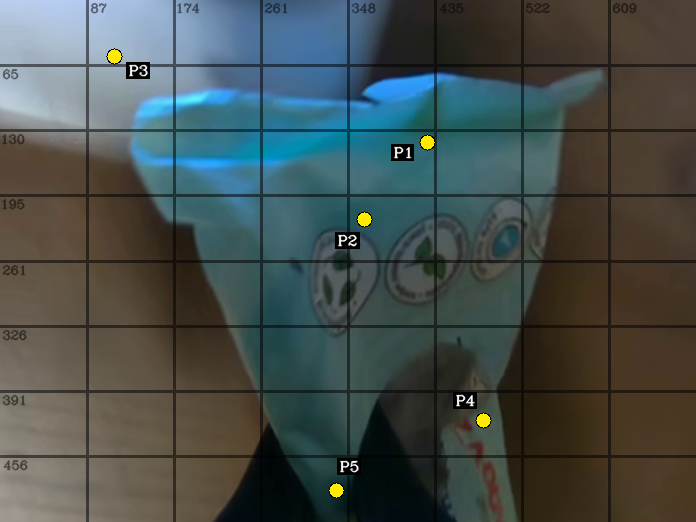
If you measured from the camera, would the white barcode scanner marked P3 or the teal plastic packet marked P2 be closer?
teal plastic packet
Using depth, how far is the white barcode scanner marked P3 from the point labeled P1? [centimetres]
9.1
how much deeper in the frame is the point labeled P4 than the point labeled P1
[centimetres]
3.4
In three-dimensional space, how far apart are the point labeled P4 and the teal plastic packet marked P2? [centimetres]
6.6
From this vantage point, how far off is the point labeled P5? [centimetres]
6.9
